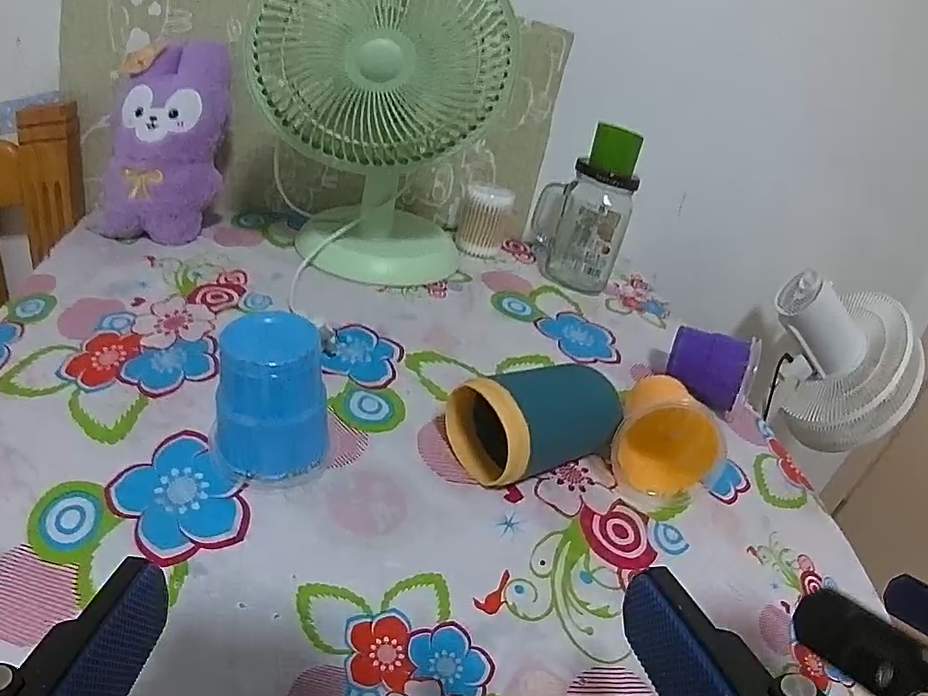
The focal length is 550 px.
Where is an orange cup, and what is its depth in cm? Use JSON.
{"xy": [665, 437], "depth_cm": 34.1}
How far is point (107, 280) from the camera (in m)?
0.460
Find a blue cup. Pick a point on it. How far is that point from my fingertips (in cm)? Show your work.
Where the fingertips would meet: at (389, 547), depth ≈ 13.1 cm
Blue cup: at (270, 399), depth ≈ 27.4 cm
Forward = object depth - fingertip depth = 27.4 - 13.1 = 14.3 cm
Right of the fingertips ≈ -6.0 cm
Down from the fingertips ≈ -3.7 cm
Straight-line distance = sqrt(forward^2 + right^2 + down^2) = sqrt(14.3^2 + (-6.0)^2 + (-3.7)^2) = 15.9 cm
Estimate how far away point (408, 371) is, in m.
0.413
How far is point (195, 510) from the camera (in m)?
0.285
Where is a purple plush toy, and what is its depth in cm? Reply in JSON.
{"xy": [166, 141], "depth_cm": 47.5}
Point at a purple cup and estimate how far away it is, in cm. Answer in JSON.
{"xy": [708, 356], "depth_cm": 42.3}
